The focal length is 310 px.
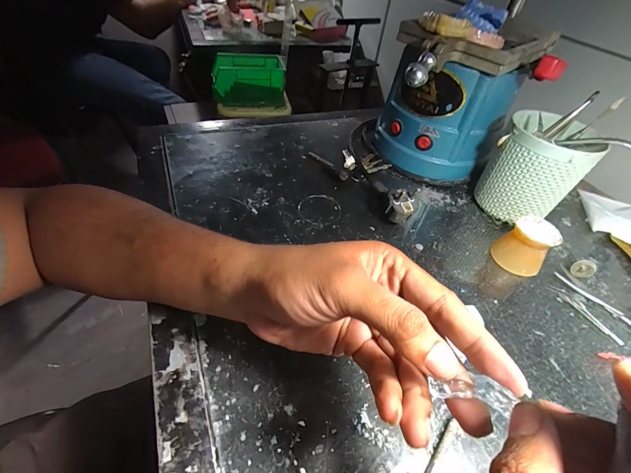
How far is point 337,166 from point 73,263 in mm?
315

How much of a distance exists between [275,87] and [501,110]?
1.693 feet

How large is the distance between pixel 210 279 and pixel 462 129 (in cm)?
35.2

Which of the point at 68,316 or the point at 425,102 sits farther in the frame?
the point at 68,316

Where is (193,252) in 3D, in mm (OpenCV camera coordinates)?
(-79, 10, 200)

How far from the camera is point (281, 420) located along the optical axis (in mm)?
214

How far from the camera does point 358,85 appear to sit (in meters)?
0.913

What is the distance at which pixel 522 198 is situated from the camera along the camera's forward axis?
0.359 meters

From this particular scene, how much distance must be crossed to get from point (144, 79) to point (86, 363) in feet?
3.552

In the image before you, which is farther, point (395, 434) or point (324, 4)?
point (324, 4)

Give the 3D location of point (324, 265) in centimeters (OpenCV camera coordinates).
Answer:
(0.5, 1.5, 16.2)

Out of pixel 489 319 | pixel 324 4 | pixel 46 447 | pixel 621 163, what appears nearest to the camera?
pixel 489 319

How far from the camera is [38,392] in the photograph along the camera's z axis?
2.881 feet

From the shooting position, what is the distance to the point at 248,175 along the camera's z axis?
40.8 cm

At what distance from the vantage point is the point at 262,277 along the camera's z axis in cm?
17.3

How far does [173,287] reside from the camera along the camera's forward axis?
213mm

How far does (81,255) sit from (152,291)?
70 millimetres

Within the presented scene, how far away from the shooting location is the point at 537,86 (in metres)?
0.462

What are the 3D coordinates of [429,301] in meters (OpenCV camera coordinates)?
(0.061, 0.035, 0.166)

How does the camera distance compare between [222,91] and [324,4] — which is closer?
[222,91]

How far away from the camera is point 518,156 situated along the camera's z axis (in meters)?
0.338

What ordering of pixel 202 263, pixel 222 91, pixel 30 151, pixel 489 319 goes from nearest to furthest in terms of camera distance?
pixel 202 263, pixel 489 319, pixel 222 91, pixel 30 151

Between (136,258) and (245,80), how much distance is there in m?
0.631
